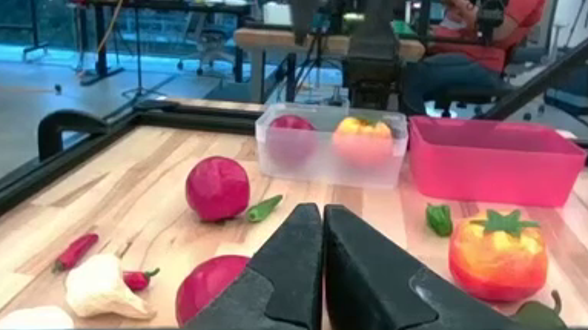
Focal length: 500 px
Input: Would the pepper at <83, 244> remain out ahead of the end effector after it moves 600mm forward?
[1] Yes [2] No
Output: [2] No
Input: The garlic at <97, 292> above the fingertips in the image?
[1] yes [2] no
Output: [2] no
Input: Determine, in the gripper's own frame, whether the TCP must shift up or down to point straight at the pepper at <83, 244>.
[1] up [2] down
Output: [2] down
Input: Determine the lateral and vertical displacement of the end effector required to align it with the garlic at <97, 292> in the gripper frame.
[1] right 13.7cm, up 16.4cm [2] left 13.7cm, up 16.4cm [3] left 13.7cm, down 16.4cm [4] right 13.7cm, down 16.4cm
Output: [3] left 13.7cm, down 16.4cm
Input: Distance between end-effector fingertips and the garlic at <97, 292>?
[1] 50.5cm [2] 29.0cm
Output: [2] 29.0cm
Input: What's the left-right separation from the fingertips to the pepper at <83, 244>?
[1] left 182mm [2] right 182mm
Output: [1] left 182mm
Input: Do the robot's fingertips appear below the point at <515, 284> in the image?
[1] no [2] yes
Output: [1] no
